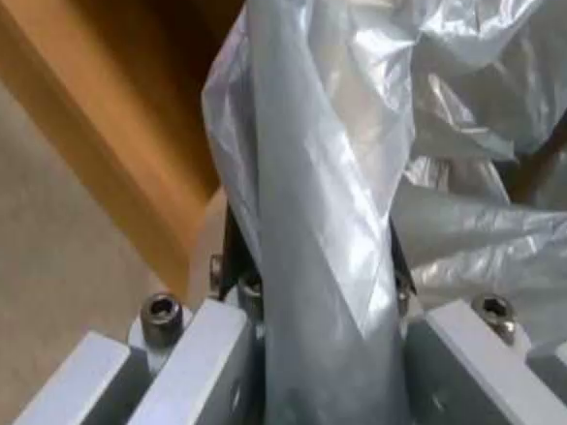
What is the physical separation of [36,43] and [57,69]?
2.4cm

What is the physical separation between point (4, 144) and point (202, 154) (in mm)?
220

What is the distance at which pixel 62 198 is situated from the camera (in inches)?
18.03

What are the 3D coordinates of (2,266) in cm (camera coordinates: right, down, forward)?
(-23.9, 3.5, 39.0)

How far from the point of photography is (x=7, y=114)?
43.0 cm

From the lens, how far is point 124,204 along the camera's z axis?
0.497m

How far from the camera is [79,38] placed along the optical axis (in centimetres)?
45.1

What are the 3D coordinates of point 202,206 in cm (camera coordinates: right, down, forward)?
(-9.3, -0.6, 53.9)

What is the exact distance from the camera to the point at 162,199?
1.600ft

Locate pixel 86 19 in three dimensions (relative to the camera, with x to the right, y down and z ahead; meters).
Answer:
(-0.203, -0.149, 0.466)

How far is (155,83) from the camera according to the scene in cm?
53.4

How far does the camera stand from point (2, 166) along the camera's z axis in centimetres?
41.3

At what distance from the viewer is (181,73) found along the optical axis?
586mm

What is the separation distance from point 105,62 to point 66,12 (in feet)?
0.170

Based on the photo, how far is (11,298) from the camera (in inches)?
15.35
